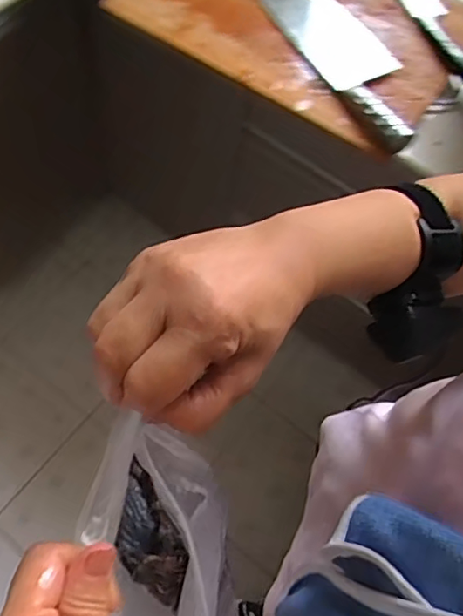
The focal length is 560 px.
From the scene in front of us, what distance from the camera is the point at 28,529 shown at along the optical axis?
1.201 m

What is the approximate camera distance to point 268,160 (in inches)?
36.19

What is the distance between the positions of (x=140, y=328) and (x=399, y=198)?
0.196 metres

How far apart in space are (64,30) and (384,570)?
98.0cm

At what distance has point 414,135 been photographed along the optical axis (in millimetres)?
650

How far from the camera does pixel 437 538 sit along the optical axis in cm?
27.7

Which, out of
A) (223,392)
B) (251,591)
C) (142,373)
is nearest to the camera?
(142,373)

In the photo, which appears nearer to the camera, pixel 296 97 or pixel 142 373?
pixel 142 373

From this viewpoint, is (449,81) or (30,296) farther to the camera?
(30,296)

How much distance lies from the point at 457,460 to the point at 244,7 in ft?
2.205

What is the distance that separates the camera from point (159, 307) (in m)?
0.231

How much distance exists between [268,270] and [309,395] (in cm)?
102.3

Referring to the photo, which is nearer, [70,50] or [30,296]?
[70,50]

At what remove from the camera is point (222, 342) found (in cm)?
23.2

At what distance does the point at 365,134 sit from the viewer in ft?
2.158

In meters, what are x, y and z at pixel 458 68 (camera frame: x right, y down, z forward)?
(0.289, -0.307, 0.718)

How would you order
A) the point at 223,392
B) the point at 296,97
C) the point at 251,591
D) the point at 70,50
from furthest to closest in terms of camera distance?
the point at 251,591
the point at 70,50
the point at 296,97
the point at 223,392

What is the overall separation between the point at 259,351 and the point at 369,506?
0.142 metres

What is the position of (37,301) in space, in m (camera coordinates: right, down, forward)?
(-0.460, -0.017, 1.299)

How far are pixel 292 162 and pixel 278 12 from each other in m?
0.228

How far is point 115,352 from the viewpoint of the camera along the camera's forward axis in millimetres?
230

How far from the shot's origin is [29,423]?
1225 mm

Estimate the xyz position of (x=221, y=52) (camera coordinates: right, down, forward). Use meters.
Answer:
(-0.012, -0.326, 0.698)
